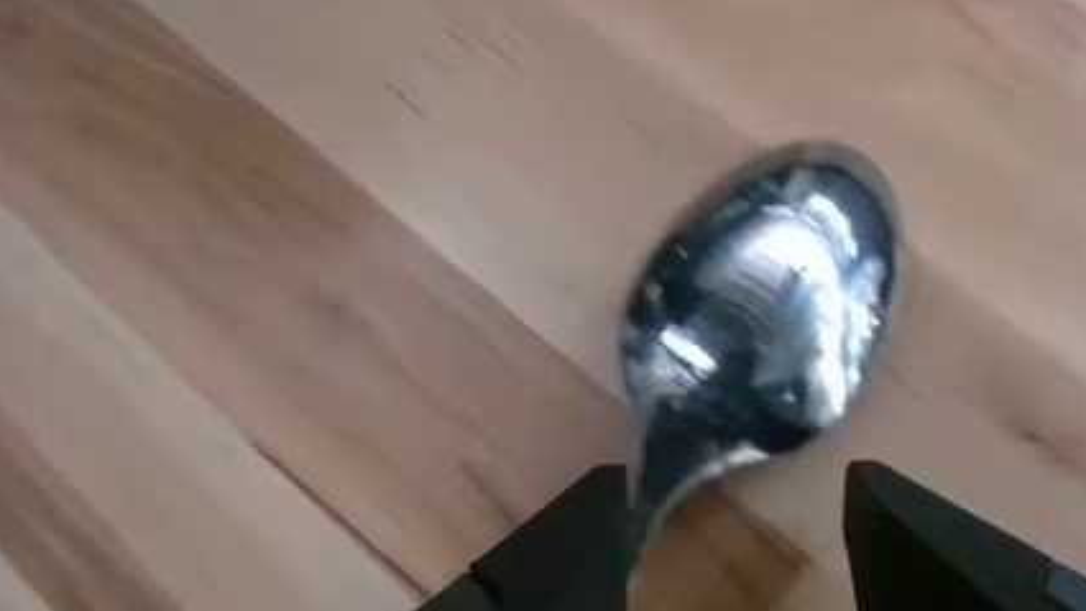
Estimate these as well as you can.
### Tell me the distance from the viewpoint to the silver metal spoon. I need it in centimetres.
approximately 11.6 centimetres

